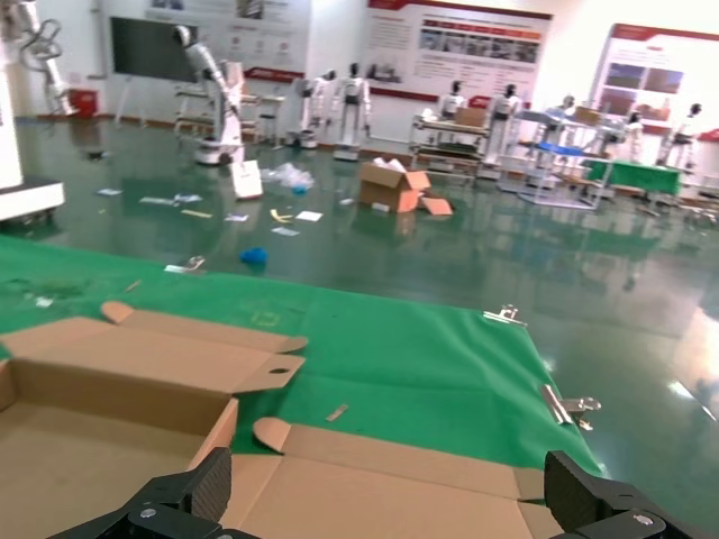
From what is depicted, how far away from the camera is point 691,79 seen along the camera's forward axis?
5693 mm

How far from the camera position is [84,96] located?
6647 millimetres

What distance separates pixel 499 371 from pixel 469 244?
11.142ft

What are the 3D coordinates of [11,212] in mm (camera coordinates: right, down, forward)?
(-2047, -349, 2544)

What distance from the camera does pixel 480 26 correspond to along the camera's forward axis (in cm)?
615.4

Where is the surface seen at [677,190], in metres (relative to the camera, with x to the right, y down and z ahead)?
(3.977, -1.035, 5.477)

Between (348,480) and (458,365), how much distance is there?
0.273 metres

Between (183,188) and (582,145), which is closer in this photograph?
(183,188)

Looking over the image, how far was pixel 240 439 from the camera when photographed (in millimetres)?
451

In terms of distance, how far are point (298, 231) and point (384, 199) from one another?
4.048ft

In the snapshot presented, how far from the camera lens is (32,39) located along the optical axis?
473.2 cm

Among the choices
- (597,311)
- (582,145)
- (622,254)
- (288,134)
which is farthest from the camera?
(288,134)

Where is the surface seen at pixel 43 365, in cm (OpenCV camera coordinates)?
(-32.8, 9.6, 44.8)

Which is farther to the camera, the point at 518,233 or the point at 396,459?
the point at 518,233

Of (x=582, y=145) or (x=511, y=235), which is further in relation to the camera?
(x=582, y=145)

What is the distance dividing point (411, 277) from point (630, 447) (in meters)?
1.628

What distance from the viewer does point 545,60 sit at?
6.069 m

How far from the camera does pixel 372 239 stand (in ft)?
11.857

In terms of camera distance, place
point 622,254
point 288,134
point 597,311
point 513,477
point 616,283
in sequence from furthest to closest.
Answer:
1. point 288,134
2. point 622,254
3. point 616,283
4. point 597,311
5. point 513,477

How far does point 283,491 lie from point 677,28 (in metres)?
7.515

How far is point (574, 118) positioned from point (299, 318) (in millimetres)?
6167

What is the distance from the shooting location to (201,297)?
2.418ft

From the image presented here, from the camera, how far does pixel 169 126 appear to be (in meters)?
7.044
